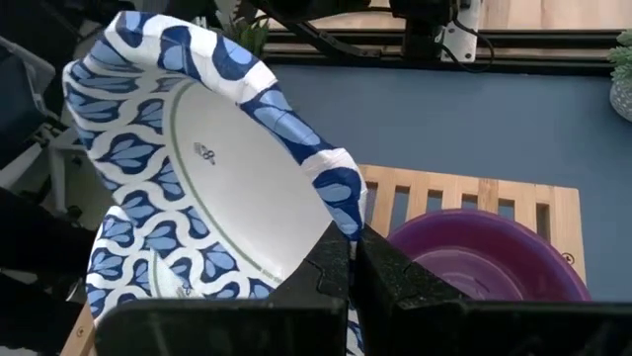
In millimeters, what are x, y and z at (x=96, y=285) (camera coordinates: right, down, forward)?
(-122, 57, 170)

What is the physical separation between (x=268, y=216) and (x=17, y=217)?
42.20 inches

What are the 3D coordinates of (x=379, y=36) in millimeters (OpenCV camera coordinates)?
(106, -262, 583)

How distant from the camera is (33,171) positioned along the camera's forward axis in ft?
5.929

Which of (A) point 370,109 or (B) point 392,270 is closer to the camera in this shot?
(B) point 392,270

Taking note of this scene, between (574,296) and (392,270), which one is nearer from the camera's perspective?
(392,270)

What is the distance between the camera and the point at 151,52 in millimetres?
91

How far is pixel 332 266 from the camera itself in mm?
71

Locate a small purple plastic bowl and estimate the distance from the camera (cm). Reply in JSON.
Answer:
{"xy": [484, 259], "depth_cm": 20.6}

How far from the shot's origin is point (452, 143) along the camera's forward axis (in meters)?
0.465

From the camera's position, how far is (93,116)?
13.0 cm

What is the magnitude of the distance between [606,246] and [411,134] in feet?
0.891

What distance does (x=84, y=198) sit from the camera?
5.636 feet

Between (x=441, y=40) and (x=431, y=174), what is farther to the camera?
(x=441, y=40)

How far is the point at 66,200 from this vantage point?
5.711 feet

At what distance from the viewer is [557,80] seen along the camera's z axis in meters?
0.471

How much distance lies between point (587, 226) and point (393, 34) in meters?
0.423

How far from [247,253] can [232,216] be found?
0.070 ft
